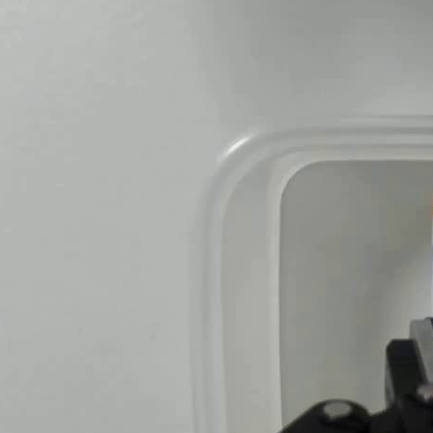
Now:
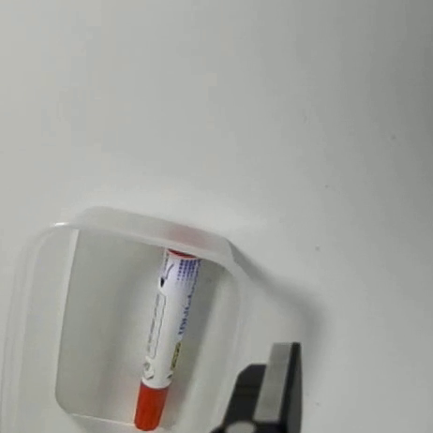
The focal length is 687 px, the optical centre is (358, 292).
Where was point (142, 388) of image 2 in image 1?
out of view
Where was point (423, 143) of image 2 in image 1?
out of view
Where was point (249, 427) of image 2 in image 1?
on the gripper
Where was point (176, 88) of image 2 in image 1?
out of view
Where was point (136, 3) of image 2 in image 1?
out of view
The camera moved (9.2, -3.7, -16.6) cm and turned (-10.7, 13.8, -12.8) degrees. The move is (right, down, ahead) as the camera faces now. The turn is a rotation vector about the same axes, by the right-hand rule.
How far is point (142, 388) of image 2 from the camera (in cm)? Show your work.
In image 1: out of view, so can't triangulate
Depth ≈ 39.8 cm
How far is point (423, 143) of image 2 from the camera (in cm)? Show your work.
In image 1: out of view, so can't triangulate
Depth ≈ 36.3 cm
